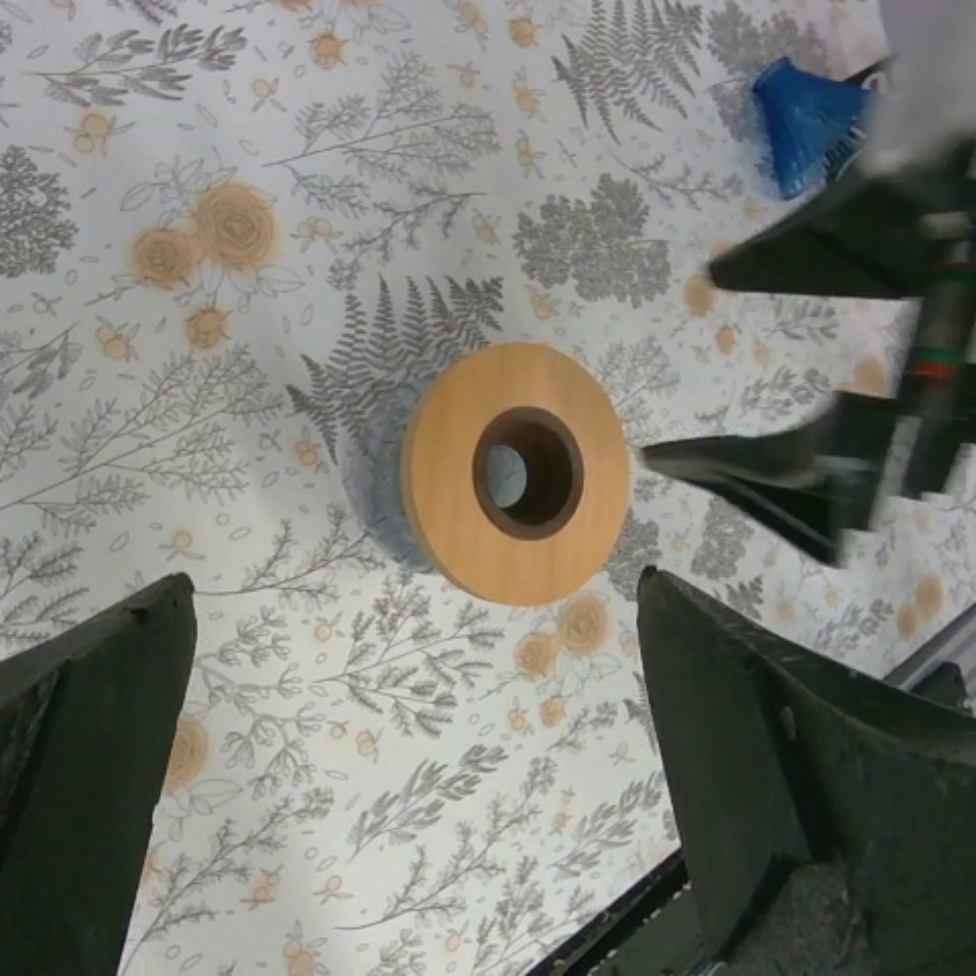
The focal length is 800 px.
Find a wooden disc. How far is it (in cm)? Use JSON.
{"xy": [523, 397], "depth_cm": 36.3}
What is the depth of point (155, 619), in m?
0.127
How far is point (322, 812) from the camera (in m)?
0.424
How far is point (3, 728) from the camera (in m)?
0.081
